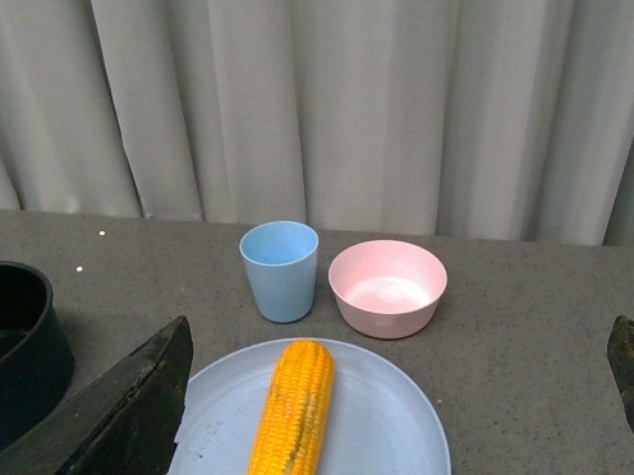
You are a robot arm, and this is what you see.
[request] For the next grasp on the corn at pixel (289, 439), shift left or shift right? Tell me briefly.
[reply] Hmm, left.
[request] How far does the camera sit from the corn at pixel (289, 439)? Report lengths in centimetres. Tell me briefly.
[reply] The camera is 34.5 cm from the corn at pixel (289, 439).
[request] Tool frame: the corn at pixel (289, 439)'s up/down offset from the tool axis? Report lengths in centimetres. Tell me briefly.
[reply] Moving 23.5 cm down aligns it.
